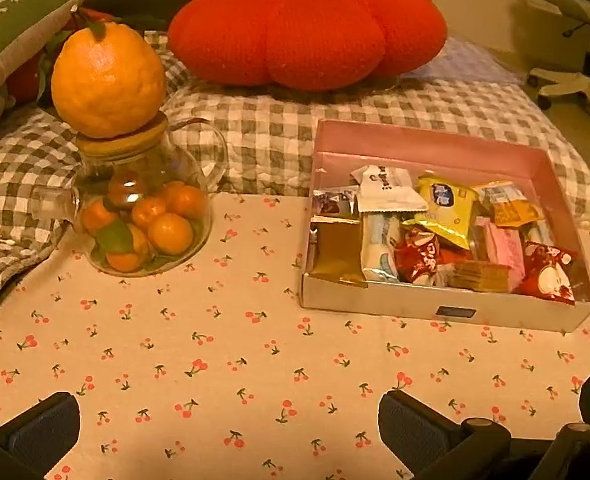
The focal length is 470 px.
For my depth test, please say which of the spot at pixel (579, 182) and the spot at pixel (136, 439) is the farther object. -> The spot at pixel (579, 182)
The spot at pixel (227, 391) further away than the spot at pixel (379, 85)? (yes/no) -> No
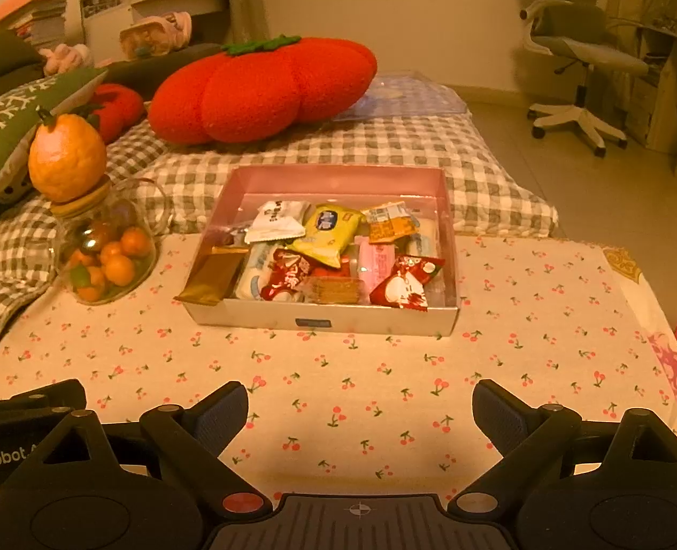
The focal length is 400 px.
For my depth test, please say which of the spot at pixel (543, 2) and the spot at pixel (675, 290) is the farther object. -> The spot at pixel (543, 2)
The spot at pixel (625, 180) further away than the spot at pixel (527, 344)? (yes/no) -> Yes
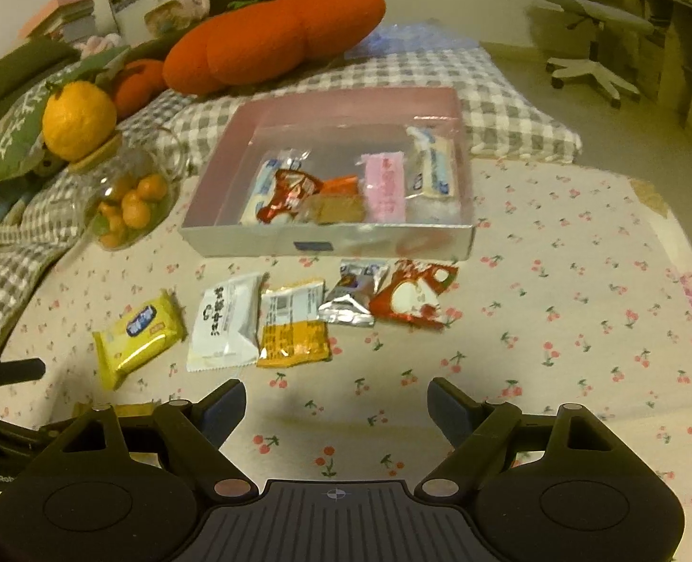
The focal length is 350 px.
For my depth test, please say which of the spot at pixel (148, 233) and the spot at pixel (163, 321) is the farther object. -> The spot at pixel (148, 233)
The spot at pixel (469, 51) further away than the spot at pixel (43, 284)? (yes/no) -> Yes
